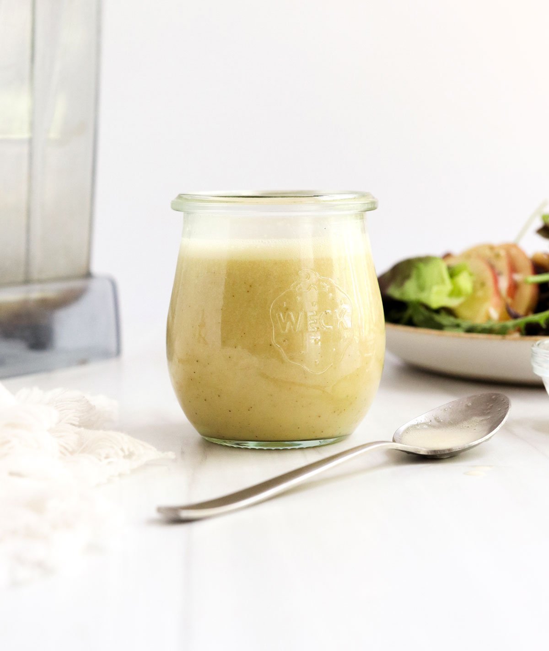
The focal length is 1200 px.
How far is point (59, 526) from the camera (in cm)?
31.7
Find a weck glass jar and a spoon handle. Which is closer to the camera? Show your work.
Weck glass jar: pixel (276, 316), depth: about 38.1 cm
Spoon handle: pixel (264, 488), depth: about 34.1 cm
Depths: 34.1 < 38.1
Closer: spoon handle
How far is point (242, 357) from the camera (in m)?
0.382
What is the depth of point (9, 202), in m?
0.532
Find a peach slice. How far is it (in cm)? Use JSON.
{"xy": [522, 288], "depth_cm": 53.9}
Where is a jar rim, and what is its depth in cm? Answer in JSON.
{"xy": [275, 200], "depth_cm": 38.1}
